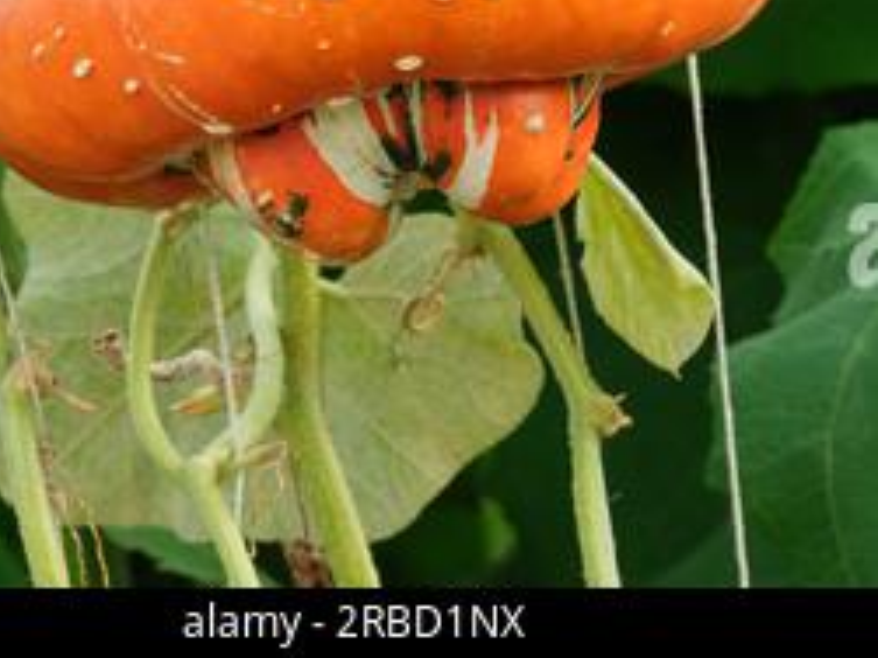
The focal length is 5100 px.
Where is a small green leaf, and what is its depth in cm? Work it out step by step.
Position in the image: (365, 369)
Edge pixels: (22, 327), (533, 397)
Size in the image = √((533 − 22)² + (397 − 327)²) = 516 px
Actual size ≈ 16.1 cm
Depth = focal length × actual size / size in the image = 5100 × 16.1 / 516 = 159.1 cm
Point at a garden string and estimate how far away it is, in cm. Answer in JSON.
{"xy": [694, 103], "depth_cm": 146.7}
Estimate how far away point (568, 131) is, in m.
1.345
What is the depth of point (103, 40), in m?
1.316
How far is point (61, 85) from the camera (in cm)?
132.3
